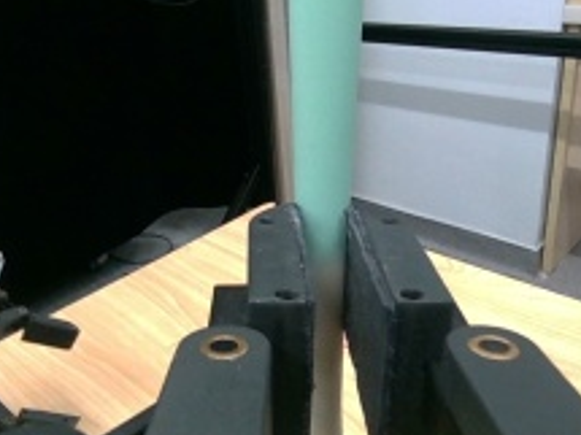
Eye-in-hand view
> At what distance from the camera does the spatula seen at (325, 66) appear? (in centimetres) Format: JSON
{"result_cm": 8.6}
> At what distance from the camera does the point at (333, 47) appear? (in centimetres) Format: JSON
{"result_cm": 8.5}
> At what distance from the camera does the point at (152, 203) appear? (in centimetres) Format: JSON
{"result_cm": 187.2}
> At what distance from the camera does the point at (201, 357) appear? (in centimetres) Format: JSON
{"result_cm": 6.7}
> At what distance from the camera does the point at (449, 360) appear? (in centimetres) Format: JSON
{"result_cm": 6.9}
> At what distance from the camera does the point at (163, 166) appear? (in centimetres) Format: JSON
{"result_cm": 185.6}
